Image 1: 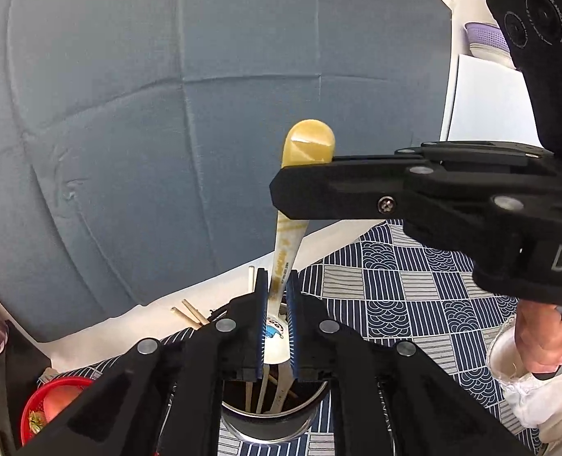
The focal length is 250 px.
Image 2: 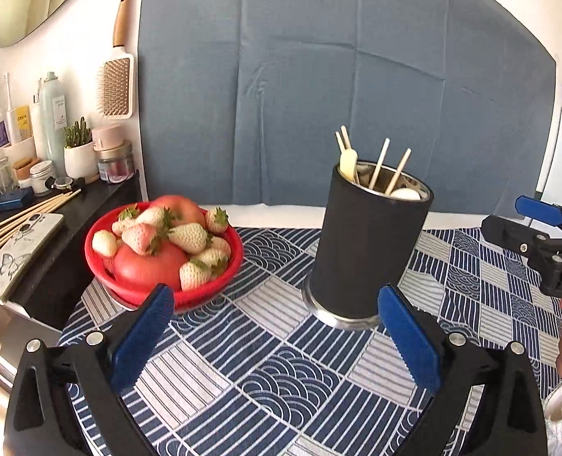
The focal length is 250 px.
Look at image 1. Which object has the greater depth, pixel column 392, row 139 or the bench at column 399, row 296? That's pixel column 392, row 139.
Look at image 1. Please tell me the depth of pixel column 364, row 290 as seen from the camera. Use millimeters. I'd estimate 412mm.
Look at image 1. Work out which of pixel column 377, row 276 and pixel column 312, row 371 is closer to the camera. The nearer one is pixel column 312, row 371.
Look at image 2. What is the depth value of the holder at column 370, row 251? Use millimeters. Around 219mm.
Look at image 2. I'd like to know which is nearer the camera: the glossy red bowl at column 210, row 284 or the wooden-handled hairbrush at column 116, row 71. The glossy red bowl is the nearer one.
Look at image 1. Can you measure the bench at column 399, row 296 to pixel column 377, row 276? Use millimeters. Approximately 58mm.
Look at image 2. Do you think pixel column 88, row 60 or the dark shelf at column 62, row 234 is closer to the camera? The dark shelf at column 62, row 234 is nearer the lens.
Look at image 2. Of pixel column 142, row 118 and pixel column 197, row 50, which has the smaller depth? I'd say pixel column 197, row 50.
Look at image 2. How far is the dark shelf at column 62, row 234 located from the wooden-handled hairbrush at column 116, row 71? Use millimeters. Somewhere around 281mm.
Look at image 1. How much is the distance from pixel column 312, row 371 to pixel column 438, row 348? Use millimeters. Around 366mm, point to point.
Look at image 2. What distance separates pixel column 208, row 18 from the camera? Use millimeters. It's 292mm away.
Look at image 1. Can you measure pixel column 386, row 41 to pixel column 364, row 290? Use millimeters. Around 470mm.
